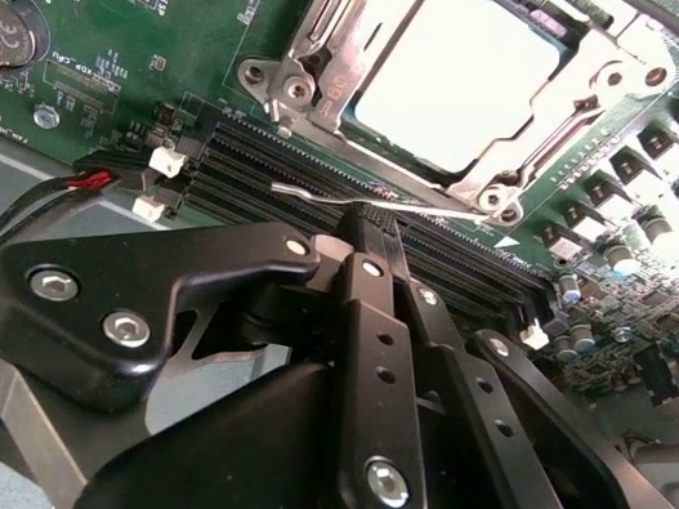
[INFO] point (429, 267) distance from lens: 0.189 m
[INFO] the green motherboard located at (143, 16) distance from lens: 0.136 m
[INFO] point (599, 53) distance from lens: 0.130 m
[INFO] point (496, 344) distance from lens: 0.121 m
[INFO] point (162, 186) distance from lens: 0.152 m
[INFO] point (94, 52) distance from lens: 0.144 m
